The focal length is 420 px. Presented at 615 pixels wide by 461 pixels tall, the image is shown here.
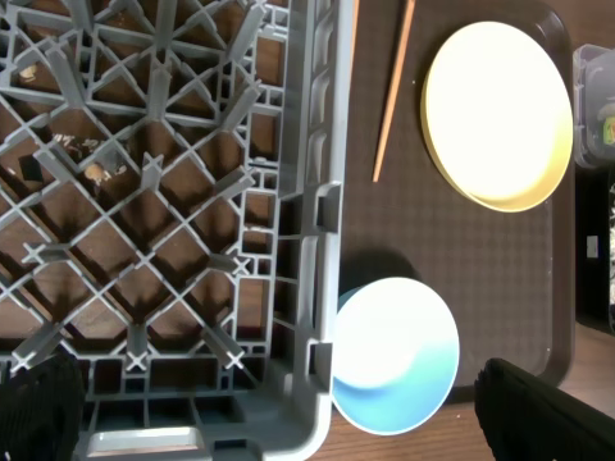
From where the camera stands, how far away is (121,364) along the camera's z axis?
0.927 ft

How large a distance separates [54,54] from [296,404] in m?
0.26

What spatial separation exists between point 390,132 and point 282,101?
0.357ft

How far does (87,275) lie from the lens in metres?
0.28

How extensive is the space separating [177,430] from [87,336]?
9.5 cm

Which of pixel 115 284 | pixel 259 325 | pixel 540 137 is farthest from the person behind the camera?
pixel 540 137

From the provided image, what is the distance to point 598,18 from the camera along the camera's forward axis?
50.3 centimetres

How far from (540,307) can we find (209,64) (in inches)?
15.71

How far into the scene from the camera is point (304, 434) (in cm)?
24.6

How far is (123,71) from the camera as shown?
0.930ft

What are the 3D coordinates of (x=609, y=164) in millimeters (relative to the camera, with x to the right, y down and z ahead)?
(329, -72, 473)

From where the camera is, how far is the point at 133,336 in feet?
0.93

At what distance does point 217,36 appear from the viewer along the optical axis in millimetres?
312

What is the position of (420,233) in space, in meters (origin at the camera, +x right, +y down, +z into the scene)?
(0.103, 0.003, 0.390)

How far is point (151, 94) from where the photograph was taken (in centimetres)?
27.8

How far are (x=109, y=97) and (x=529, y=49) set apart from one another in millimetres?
403

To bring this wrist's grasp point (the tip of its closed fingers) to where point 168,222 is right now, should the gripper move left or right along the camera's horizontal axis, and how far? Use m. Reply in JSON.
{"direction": "left", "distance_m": 0.096}

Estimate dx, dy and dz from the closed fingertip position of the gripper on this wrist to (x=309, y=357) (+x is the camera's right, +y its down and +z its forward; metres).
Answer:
(0.008, 0.046, 0.166)

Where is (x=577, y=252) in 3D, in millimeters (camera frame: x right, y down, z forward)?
(287, 24, 460)

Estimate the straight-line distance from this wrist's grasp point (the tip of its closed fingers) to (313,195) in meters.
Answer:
0.19

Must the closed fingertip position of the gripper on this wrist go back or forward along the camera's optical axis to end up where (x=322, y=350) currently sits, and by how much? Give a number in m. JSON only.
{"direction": "forward", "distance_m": 0.159}

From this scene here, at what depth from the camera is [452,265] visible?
403 mm

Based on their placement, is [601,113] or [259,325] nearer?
[259,325]

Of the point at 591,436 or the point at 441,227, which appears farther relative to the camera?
the point at 441,227

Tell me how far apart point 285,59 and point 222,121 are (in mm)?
76

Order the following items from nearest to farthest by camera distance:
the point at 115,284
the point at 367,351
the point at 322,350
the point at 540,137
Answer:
1. the point at 322,350
2. the point at 115,284
3. the point at 367,351
4. the point at 540,137
